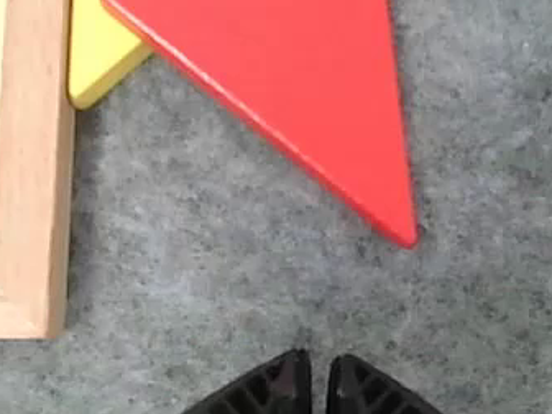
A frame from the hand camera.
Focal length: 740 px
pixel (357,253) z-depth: 13.6 cm
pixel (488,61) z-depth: 14.2 cm
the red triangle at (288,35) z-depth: 13.1 cm
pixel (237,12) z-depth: 13.0 cm
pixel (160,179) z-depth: 13.9 cm
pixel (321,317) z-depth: 13.4 cm
